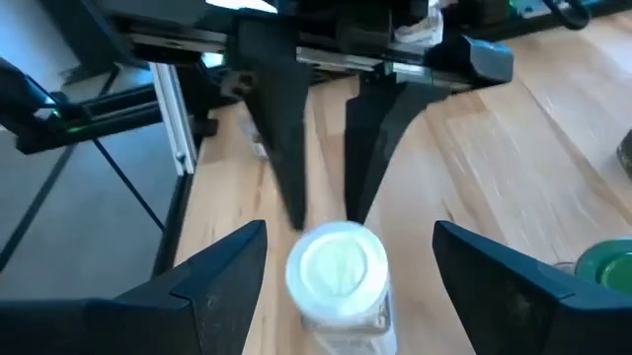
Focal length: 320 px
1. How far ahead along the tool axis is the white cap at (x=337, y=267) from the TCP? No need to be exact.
Around 0.02m to go.
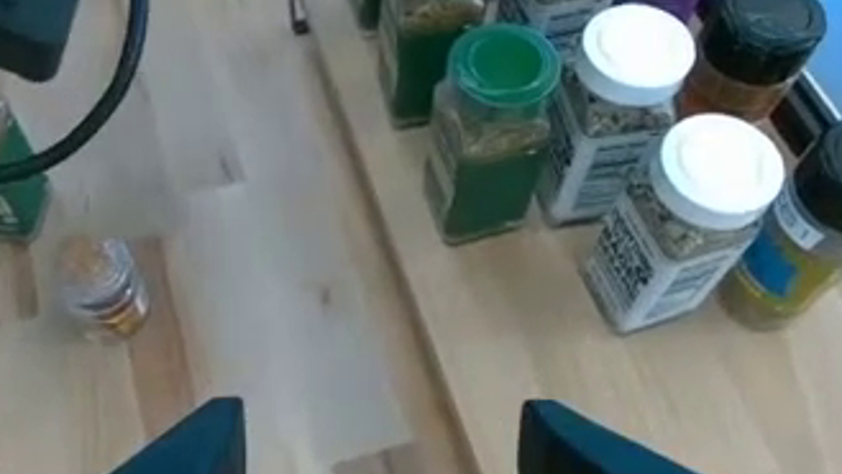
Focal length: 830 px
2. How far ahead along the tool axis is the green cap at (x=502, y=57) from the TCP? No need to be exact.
Around 0.25m to go.
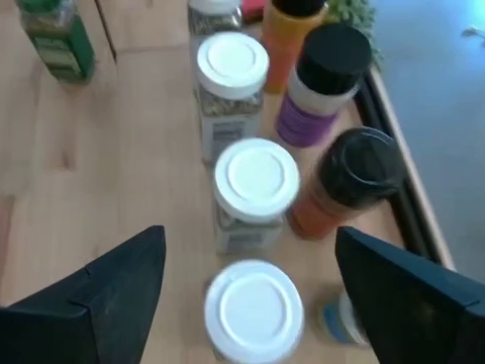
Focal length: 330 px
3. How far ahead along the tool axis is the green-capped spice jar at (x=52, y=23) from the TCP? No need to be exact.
Around 0.24m to go.
